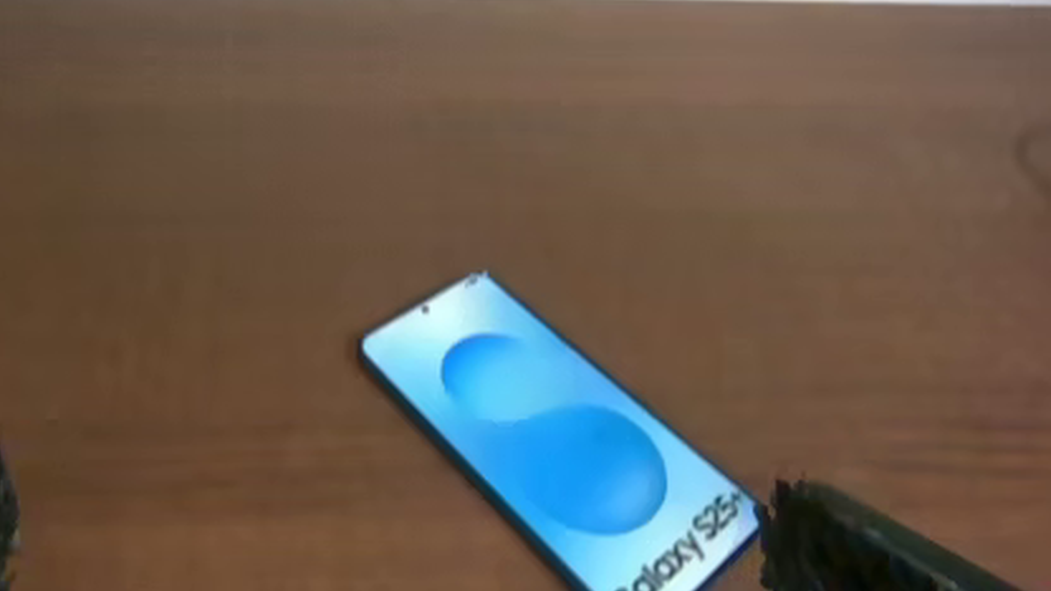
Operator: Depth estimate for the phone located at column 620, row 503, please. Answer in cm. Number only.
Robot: 29.7
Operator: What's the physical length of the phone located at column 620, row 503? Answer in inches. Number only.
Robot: 6.1
